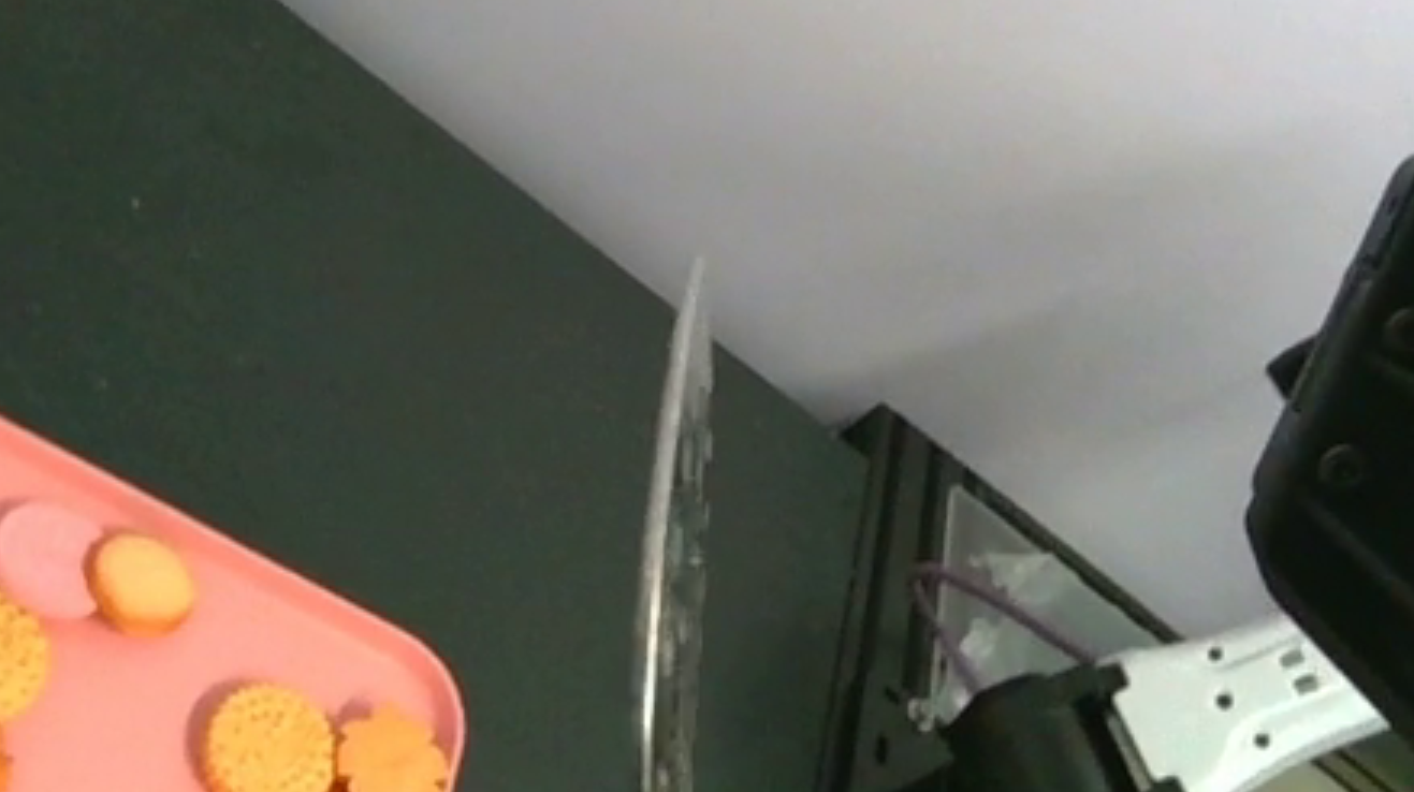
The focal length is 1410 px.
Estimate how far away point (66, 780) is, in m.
0.437
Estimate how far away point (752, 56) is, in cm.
77.3
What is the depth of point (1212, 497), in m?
0.858
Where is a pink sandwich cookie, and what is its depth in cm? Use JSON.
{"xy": [33, 548], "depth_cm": 47.1}
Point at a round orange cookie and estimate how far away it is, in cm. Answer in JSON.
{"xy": [262, 735], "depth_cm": 47.6}
